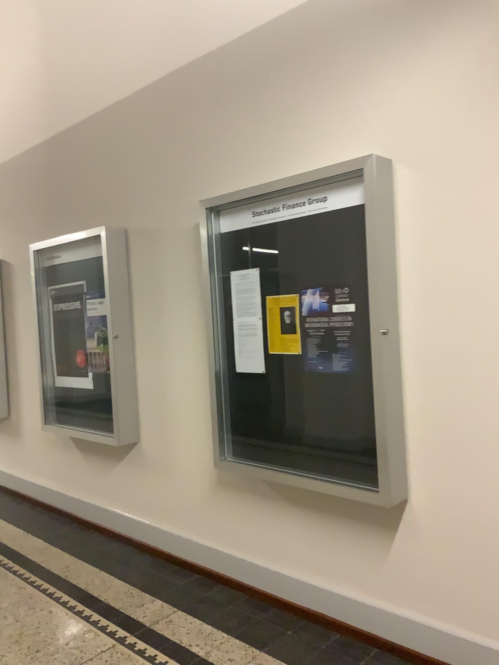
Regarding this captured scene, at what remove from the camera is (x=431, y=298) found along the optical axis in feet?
7.62

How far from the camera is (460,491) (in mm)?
2268

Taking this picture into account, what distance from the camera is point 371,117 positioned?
8.05 ft

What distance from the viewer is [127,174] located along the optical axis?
3729 millimetres

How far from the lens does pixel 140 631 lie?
2.77 metres

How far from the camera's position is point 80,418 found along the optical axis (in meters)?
4.25

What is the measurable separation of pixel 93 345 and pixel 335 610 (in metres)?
2.39

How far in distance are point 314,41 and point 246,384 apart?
5.69ft

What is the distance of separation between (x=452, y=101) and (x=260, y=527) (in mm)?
2302

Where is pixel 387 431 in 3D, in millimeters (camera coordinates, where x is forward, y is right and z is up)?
(2330, 583, -446)

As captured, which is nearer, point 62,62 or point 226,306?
point 226,306

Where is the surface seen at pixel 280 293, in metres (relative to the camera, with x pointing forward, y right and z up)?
(2.79, 0.16, 0.16)

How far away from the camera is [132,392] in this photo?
376 centimetres

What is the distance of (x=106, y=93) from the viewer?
3863mm

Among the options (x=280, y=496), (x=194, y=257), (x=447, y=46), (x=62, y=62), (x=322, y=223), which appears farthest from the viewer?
(x=62, y=62)

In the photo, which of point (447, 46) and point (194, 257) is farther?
point (194, 257)

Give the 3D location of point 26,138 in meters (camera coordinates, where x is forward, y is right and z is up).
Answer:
(4.45, -1.78, 1.51)

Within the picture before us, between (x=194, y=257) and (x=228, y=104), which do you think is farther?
(x=194, y=257)

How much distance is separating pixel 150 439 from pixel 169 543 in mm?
676

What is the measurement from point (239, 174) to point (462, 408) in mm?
1673

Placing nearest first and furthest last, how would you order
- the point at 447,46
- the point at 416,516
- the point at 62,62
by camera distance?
the point at 447,46 → the point at 416,516 → the point at 62,62

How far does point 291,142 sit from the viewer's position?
276 centimetres

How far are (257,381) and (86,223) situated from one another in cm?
201
